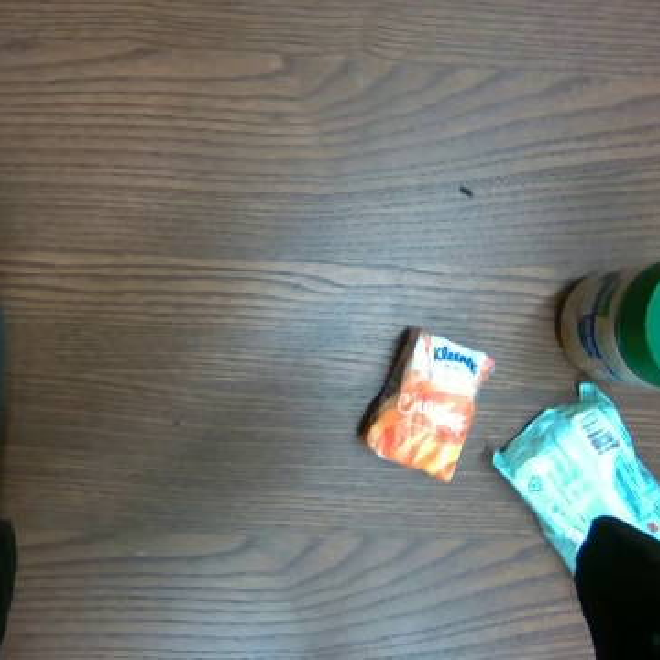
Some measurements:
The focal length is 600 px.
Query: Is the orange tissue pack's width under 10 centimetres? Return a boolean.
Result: true
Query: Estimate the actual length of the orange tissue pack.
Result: 7.2 centimetres
